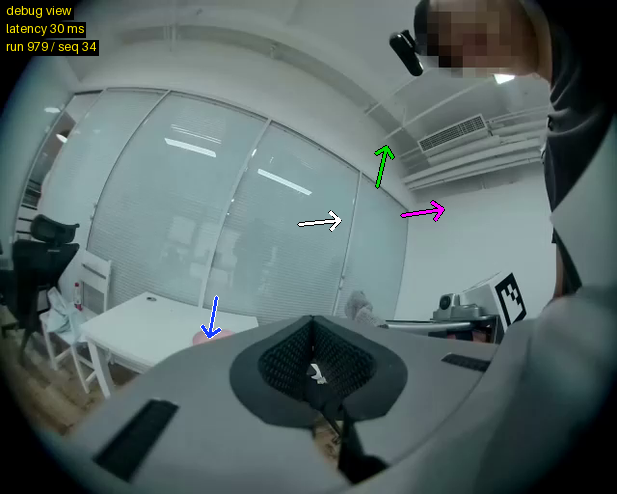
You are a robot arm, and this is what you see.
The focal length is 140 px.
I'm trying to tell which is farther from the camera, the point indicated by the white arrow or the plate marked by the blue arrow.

The point indicated by the white arrow.

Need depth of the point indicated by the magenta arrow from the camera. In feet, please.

5.4 feet.

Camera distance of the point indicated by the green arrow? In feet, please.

5.9 feet.

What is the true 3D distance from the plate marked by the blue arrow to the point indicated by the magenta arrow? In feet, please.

9.2 feet.

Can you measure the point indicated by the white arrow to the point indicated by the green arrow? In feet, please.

5.3 feet.

